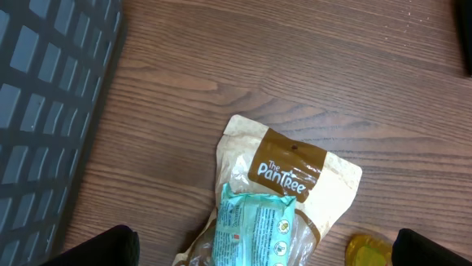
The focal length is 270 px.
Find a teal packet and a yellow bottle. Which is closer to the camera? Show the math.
Teal packet: pixel (250, 251), depth ≈ 24.3 cm
Yellow bottle: pixel (369, 251), depth ≈ 26.8 cm
Depths: 24.3 < 26.8
Closer to the camera: teal packet
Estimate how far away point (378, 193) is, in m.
0.312
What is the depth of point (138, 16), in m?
0.309
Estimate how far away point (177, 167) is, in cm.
29.9
